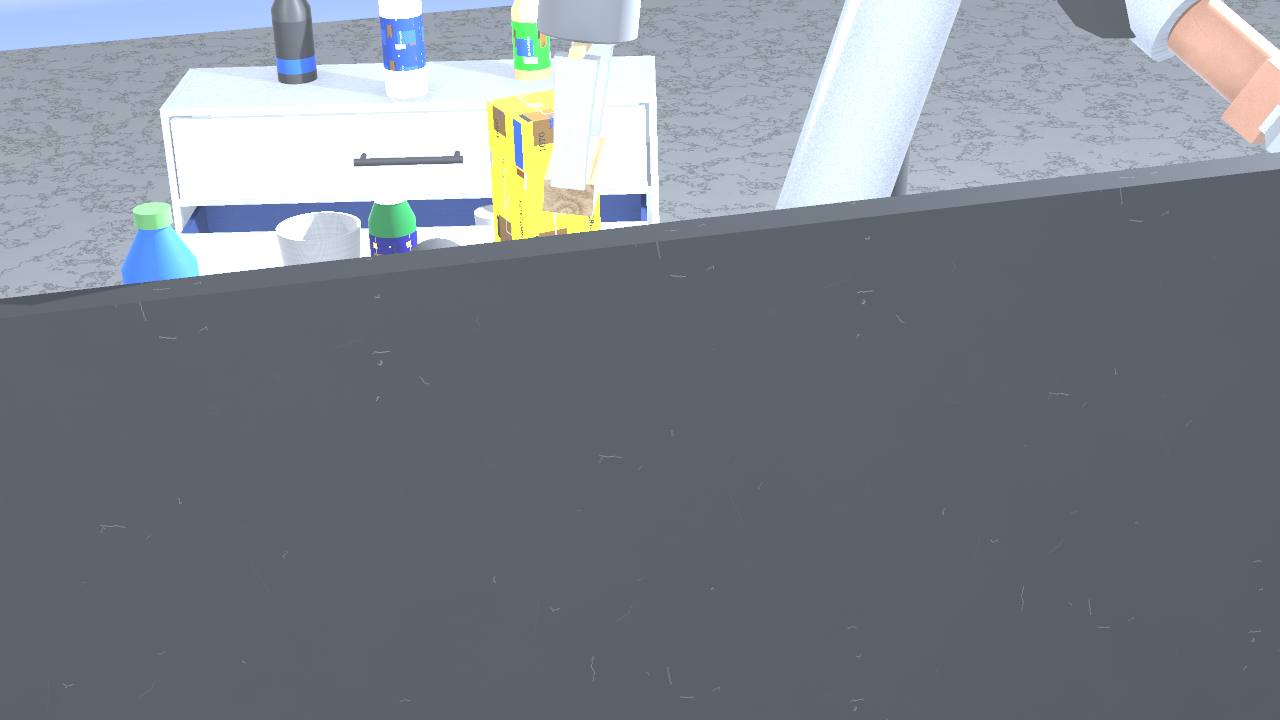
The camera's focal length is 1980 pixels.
Prompt: Between the point at (1071, 697) and the point at (1141, 45), what's closest to the camera?
Response: the point at (1071, 697)

Prompt: Is the point at (1181, 494) nearer than 50 centimetres to the camera or not? Reply YES or NO.
Response: NO

Prompt: Estimate the camera's range to the point at (1174, 69). Spell it out.
Response: five hundred twenty-seven centimetres

Prompt: Determine whether the point at (641, 222) or the point at (353, 220) is closer to the camera.
Response: the point at (353, 220)

Prompt: How far does the point at (356, 246) lie from the point of view of this shot? Spell it out.
Response: one hundred seventy-one centimetres

